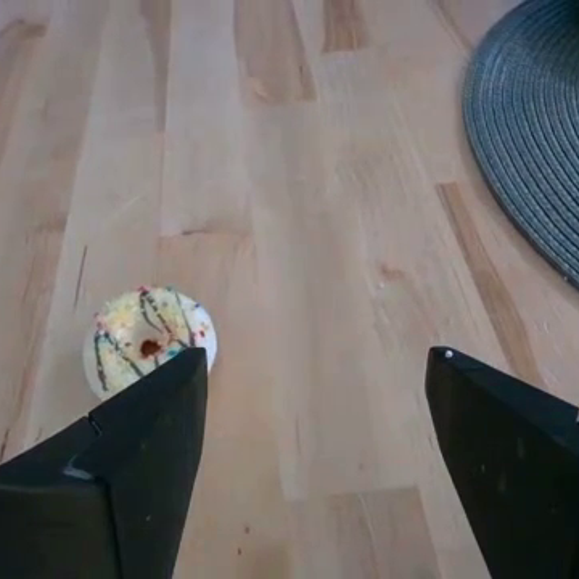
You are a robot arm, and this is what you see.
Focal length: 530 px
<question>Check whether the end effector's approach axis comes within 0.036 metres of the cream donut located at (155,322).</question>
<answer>no</answer>
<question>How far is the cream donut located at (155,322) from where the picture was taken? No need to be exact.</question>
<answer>around 0.19 metres</answer>
